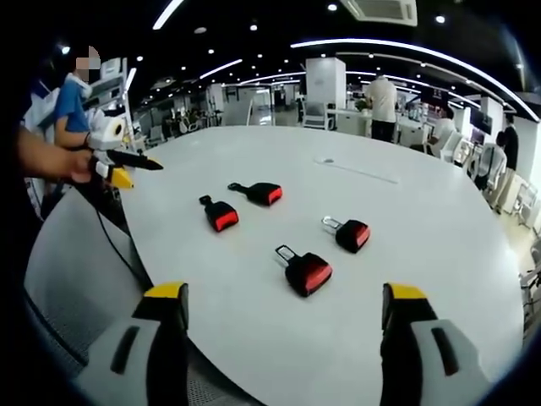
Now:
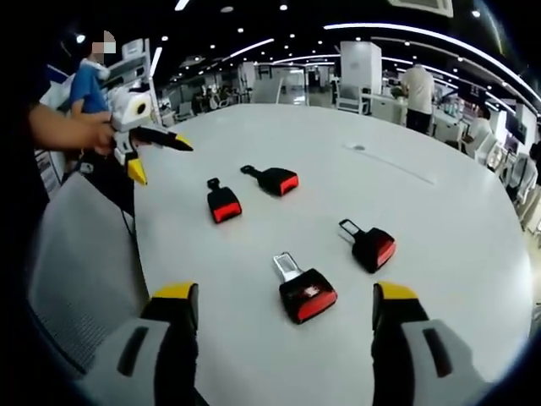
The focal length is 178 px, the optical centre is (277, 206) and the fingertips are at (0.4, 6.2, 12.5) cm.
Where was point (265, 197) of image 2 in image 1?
[255, 208]
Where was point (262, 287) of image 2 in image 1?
[268, 274]
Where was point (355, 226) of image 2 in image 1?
[335, 221]
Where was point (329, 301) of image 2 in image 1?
[327, 274]
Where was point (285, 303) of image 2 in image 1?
[291, 282]
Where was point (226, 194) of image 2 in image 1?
[221, 206]
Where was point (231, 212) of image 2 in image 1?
[230, 221]
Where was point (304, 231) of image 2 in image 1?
[294, 229]
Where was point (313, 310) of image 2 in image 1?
[317, 282]
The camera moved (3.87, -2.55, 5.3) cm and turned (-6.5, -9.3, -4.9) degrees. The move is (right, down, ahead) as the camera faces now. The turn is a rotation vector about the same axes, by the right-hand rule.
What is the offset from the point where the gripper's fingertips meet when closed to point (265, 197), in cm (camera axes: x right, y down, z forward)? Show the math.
Match in image 1: (255, 208)
Lens distortion: small
With the camera's turn undone = (255, 208) rotated by (6.5, 9.3, 4.9) degrees = (285, 187)
Parallax in x = 285 − 265 = 20 px
Pixels from centre = 285 − 277 = 8 px
Depth = (focal length × move right − pixels from centre × move ahead) ÷ parallax = (178 × 3.87 − 8 × 5.3) ÷ 20 = (688.86 − 42.4) ÷ 20 = 646.46 ÷ 20 = 32.3 cm
Right of the camera = (x − centre x) × depth ÷ focal length = (265 − 277) × 32.3 ÷ 178 = -2.2 cm
Down from the camera = (y − centre y) × depth ÷ focal length = (197 − 206) × 32.3 ÷ 178 = -1.6 cm
Offset = (right, down, depth) − fingertips = (-2.2, -1.6, 32.3) − (0.4, 6.2, 12.5) = (-2.6, -7.8, 19.8) cm
If I closed now, would that point be between the fingertips? no
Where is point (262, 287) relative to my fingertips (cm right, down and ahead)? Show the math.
Match in image 1: (268, 274)
Lens distortion: small
With the camera's turn undone = (268, 274) rotated by (6.5, 9.3, 4.9) degrees = (292, 252)
Parallax in y = 252 − 287 = -35 px
Pixels from centre = 252 − 206 = 46 px
Depth = (focal length × move down − pixels from centre × move ahead) ÷ parallax = (178 × (-2.55) − 46 × 5.3) ÷ (-35) = (-453.9 − 243.8) ÷ (-35) = -697.7 ÷ (-35) = 19.9 cm
Right of the camera ≈ -1.8 cm
Down from the camera ≈ 9.7 cm
Offset = (right, down, depth) − fingertips = (-1.8, 9.7, 19.9) − (0.4, 6.2, 12.5) = (-2.2, 3.5, 7.4) cm
If I closed now, would that point be between the fingertips? no
